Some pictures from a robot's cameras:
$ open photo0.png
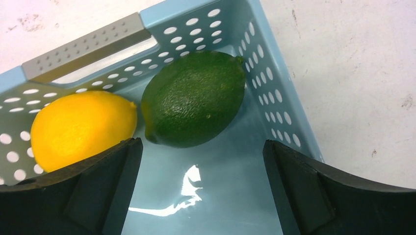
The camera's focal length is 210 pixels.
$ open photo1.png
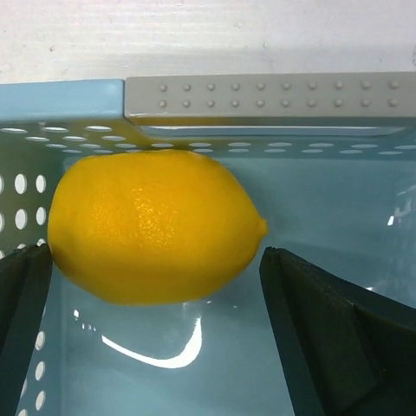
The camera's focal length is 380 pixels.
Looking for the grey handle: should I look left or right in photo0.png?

left

